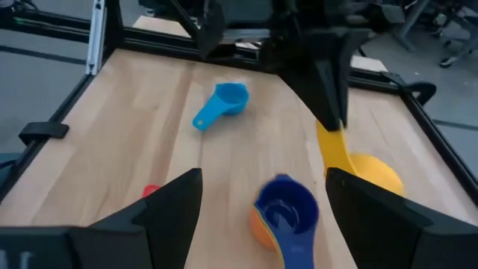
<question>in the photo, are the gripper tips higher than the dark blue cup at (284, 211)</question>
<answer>Yes.</answer>
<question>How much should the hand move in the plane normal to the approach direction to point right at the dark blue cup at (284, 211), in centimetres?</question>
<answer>It's 4.9 centimetres to the right and 15.4 centimetres down in the gripper's frame.</answer>
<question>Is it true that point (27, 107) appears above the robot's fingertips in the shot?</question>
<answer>Yes.</answer>
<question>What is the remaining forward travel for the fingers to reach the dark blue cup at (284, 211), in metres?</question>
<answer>0.173 metres forward.</answer>
